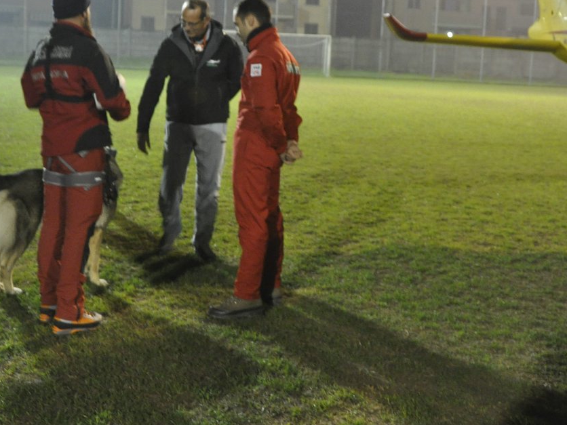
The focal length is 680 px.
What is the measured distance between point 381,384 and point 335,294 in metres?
1.45

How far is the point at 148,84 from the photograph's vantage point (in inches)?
226

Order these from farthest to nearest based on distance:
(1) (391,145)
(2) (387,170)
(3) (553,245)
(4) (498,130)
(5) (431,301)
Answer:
1. (4) (498,130)
2. (1) (391,145)
3. (2) (387,170)
4. (3) (553,245)
5. (5) (431,301)

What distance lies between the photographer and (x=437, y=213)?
7.93 metres

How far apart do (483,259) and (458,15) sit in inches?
2042

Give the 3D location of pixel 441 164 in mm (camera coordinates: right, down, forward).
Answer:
(2573, -793, 11123)

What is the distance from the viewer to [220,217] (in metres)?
7.34

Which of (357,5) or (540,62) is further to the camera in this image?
(357,5)

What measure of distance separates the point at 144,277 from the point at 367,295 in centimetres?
171

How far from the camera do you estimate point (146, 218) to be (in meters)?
7.12

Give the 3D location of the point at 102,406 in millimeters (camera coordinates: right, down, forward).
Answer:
(-880, 935, 3400)

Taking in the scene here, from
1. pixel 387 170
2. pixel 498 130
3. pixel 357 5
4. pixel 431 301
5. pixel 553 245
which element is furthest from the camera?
pixel 357 5

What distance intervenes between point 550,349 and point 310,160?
6.83m

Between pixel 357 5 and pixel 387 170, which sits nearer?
pixel 387 170

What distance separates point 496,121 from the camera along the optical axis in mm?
17516

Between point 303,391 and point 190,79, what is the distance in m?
2.95

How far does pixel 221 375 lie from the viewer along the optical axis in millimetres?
3777

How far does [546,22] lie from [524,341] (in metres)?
6.24

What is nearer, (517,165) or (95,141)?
(95,141)

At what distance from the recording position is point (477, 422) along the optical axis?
3.39 meters

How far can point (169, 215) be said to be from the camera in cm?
584

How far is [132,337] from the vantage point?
13.9 feet

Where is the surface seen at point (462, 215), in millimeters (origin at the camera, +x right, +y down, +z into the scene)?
(2053, 32, 7846)
